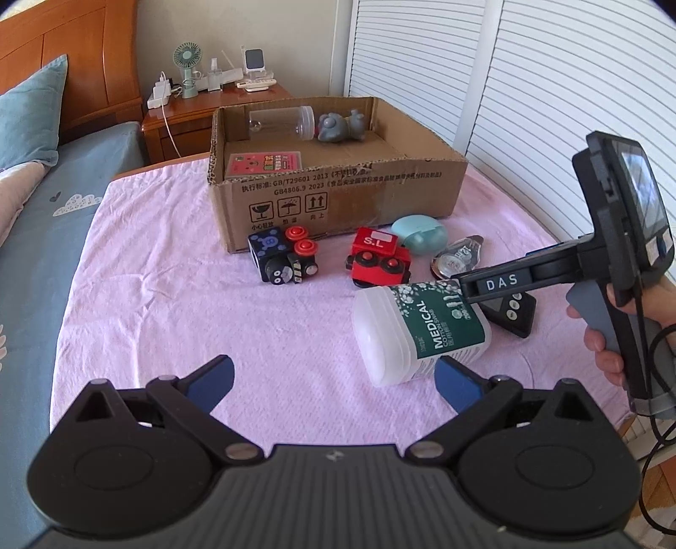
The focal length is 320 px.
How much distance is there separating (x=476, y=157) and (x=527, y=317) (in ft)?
1.799

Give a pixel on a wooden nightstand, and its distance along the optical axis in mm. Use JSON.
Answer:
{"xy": [191, 114], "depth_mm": 745}

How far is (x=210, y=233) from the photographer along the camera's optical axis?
0.302m

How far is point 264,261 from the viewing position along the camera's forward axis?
24.5 centimetres

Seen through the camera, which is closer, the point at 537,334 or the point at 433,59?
the point at 537,334

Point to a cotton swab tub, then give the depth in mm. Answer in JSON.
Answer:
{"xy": [418, 333], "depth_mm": 186}

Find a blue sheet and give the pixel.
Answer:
(46,236)

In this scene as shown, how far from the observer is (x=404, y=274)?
9.90 inches

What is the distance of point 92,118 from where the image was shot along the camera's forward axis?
0.709 meters

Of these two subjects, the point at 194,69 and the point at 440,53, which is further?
the point at 194,69

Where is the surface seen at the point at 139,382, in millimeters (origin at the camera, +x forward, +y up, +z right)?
(190, -72, -142)

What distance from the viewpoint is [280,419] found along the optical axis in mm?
187

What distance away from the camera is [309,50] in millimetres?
1055

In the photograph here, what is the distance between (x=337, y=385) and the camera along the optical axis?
0.206 meters

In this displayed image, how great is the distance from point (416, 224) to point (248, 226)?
0.158m

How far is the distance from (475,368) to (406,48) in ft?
3.213

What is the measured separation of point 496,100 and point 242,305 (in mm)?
658

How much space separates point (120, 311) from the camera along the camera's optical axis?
22.8cm

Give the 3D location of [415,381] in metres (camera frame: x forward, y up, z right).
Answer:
(0.211, -0.069, 0.058)

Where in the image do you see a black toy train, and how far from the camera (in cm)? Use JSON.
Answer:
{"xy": [283, 257], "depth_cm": 24.9}

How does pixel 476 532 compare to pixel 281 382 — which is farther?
pixel 281 382

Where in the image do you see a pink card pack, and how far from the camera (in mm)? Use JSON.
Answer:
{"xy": [264, 163], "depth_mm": 340}

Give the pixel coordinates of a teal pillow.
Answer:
(29, 114)
